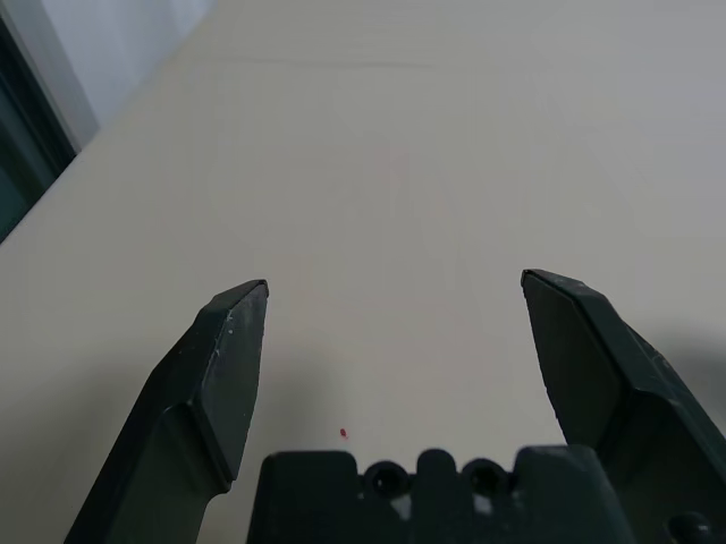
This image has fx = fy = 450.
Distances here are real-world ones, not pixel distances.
[request] What's the as-the-crow-flies distance from pixel <174, 365> to pixel <456, 447>?
[reply] 0.146 m.
[request] What's the as-the-crow-flies distance from pixel <677, 492> to pixel <684, 400>?
[reply] 0.014 m.
[request] What's the as-the-crow-flies distance from pixel <188, 513> to pixel <109, 513>?
[reply] 0.022 m.
[request] From the camera, how far is pixel <677, 492>?
[reply] 0.069 m.
[request] Are the camera and pixel <174, 365> separated by more than 0.1 m?
[reply] No.
[request] 0.3 m — is pixel <456, 447> closer than that to the camera?
[reply] Yes.
[request] Estimate how far from the lens pixel <109, 513> is.
[reply] 0.060 m.
[request] Say the depth of pixel <684, 400>.
[reply] 0.072 m.
